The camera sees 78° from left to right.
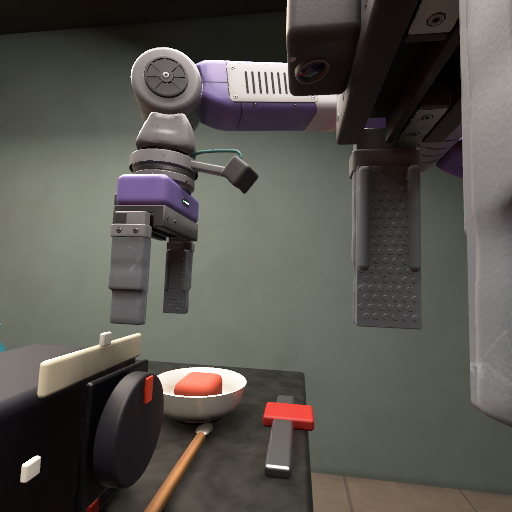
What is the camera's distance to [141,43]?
218.8 cm

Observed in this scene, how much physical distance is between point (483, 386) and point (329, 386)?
1.959m

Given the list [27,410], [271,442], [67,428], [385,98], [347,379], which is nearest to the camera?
[385,98]

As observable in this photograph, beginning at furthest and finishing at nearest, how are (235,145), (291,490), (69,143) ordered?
(69,143) → (235,145) → (291,490)

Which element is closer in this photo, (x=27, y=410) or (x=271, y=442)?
(x=27, y=410)

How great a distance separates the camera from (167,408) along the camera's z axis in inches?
23.11

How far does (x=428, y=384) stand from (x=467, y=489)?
56.2 cm

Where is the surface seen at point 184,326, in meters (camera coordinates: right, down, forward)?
(-0.447, 0.441, 1.963)

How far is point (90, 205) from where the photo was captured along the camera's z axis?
2127mm

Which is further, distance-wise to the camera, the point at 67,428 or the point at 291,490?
the point at 291,490

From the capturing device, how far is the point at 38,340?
208.8cm

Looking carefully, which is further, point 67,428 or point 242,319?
point 242,319

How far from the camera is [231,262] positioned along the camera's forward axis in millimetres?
1960

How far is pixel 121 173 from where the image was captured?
211.8 centimetres

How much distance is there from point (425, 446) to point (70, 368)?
203.9 cm

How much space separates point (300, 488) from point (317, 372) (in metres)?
1.474

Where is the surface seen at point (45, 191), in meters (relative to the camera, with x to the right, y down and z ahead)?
(-1.464, -0.449, 2.183)

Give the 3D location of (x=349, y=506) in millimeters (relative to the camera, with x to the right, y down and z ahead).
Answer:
(453, 1213, 1520)

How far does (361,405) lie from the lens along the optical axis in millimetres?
1783

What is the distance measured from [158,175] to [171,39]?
7.884ft

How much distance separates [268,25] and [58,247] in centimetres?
204.3

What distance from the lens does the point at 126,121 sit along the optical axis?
7.048ft

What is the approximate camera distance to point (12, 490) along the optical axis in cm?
25.2
